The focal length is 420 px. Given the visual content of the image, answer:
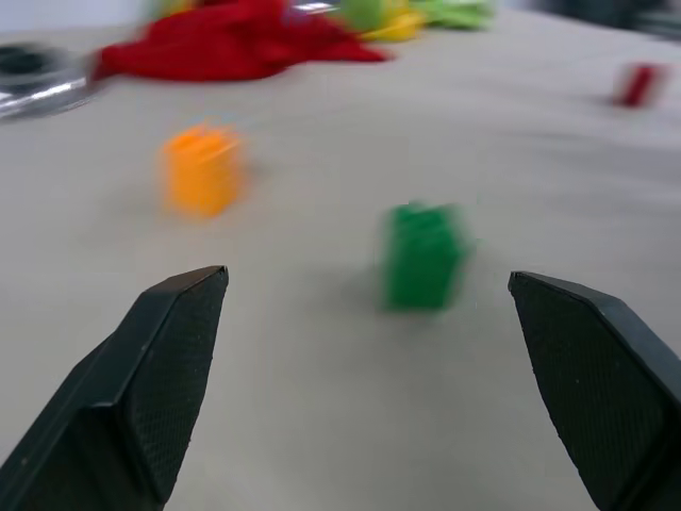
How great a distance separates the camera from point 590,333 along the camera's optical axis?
72mm

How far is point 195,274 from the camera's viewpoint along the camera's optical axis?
0.301 feet

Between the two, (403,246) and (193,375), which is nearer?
(193,375)

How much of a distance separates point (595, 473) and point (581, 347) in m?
0.02

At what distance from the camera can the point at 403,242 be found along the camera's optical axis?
0.579 feet

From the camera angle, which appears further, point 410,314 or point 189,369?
point 410,314

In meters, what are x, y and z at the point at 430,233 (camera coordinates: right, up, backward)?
(0.038, 0.010, -0.178)

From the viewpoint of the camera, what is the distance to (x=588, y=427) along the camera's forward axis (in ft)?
0.23

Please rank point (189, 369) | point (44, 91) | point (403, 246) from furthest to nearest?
point (44, 91), point (403, 246), point (189, 369)

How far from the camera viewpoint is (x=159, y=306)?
0.07m

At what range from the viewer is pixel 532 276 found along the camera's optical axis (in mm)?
97

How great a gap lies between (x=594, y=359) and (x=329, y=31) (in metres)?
0.52

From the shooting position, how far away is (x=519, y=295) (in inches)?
3.91

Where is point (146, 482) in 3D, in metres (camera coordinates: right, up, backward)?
(-0.029, -0.034, -0.063)

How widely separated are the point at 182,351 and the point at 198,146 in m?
0.18

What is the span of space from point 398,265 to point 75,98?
33.2cm

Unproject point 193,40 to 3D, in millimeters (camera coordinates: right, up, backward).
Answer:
(-145, 214, -411)

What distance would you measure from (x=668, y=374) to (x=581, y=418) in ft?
0.06

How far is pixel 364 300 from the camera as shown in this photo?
195mm

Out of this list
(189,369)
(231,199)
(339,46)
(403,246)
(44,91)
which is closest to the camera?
(189,369)

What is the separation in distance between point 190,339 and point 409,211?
0.439 feet

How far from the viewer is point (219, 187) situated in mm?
241
